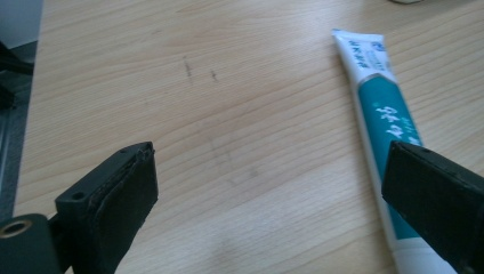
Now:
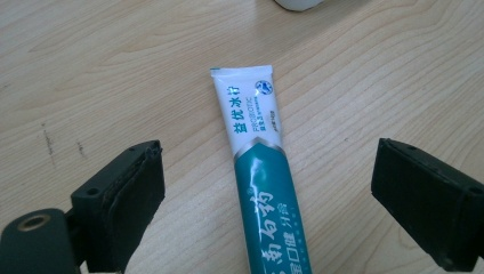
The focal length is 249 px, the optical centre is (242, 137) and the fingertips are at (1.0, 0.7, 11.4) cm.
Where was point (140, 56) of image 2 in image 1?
[266, 21]
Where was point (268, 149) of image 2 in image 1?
[387, 82]
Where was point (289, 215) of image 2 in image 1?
[411, 127]
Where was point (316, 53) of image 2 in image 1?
[423, 32]
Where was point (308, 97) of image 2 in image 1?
[416, 62]
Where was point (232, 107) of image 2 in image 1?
[354, 53]
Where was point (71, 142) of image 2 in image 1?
[206, 70]
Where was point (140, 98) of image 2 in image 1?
[266, 48]
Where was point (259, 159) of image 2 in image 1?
[381, 86]
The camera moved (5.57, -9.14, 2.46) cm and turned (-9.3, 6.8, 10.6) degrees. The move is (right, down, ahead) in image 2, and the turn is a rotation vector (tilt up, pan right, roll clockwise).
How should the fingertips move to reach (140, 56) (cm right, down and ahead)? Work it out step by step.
In image 1: (266, 21)
Lens distortion: small
Without the rotation = (266, 21) rotated by (9.3, -6.8, -10.6) degrees = (210, -33)
Disparity in y = -33 - 56 = -89 px
Pixels from centre = -33 - 137 = -170 px
Depth = (focal length * move down - pixels from centre * move ahead) / disparity = (249 * (-9.14) - (-170) * 2.46) / (-89) = (-2275.86 - (-418.2)) / (-89) = -1857.66 / (-89) = 20.9 cm
Right of the camera = (x - centre x) * depth / focal length = (140 - 242) * 20.9 / 249 = -8.6 cm
Down from the camera = (y - centre y) * depth / focal length = (56 - 137) * 20.9 / 249 = -6.8 cm
From the fingertips = (right, down, depth) - fingertips = (-8.6, -6.8, 20.9) - (1.0, 0.7, 11.4) = (-9.6, -7.5, 9.5) cm
Between the fingers? no
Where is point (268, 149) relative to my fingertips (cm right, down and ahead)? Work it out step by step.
In image 1: (387, 82)
Lens distortion: small
Without the rotation = (387, 82) rotated by (9.3, -6.8, -10.6) degrees = (341, 19)
Disparity in y = 19 - 149 = -130 px
Pixels from centre = 19 - 137 = -118 px
Depth = (focal length * move down - pixels from centre * move ahead) / disparity = (249 * (-9.14) - (-118) * 2.46) / (-130) = (-2275.86 - (-290.28)) / (-130) = -1985.58 / (-130) = 15.3 cm
Right of the camera = (x - centre x) * depth / focal length = (268 - 242) * 15.3 / 249 = 1.6 cm
Down from the camera = (y - centre y) * depth / focal length = (149 - 137) * 15.3 / 249 = 0.7 cm
From the fingertips = (right, down, depth) - fingertips = (1.6, 0.7, 15.3) - (1.0, 0.7, 11.4) = (0.6, 0.0, 3.9) cm
Between the fingers? no
